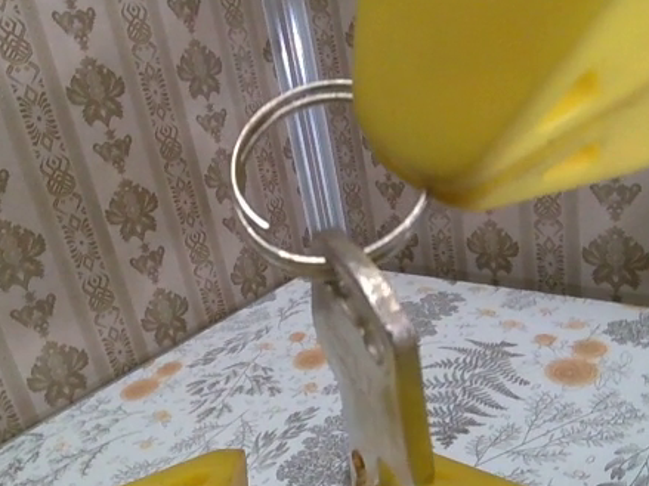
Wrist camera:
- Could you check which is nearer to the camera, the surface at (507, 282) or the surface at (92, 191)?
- the surface at (92, 191)
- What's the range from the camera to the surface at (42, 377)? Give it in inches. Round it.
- 23 inches
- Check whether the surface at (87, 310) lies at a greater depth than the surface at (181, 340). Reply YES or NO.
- NO
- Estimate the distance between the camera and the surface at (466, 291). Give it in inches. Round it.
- 26 inches
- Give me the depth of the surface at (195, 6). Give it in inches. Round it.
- 27 inches
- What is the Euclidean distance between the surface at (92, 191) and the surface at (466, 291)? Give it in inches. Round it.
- 17 inches
